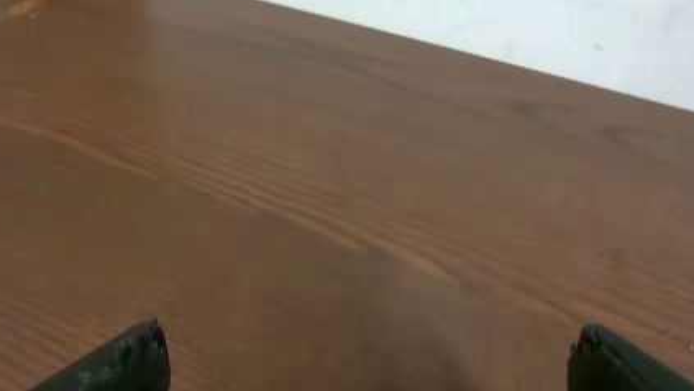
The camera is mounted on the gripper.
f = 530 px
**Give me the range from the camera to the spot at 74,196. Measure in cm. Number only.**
36.5

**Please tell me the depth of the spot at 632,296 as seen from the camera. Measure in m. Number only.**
0.333

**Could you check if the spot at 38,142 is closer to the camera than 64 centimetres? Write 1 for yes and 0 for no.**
1

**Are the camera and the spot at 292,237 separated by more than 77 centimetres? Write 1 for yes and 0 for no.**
0

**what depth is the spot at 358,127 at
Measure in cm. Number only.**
46.4

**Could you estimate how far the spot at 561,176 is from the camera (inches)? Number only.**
17.0

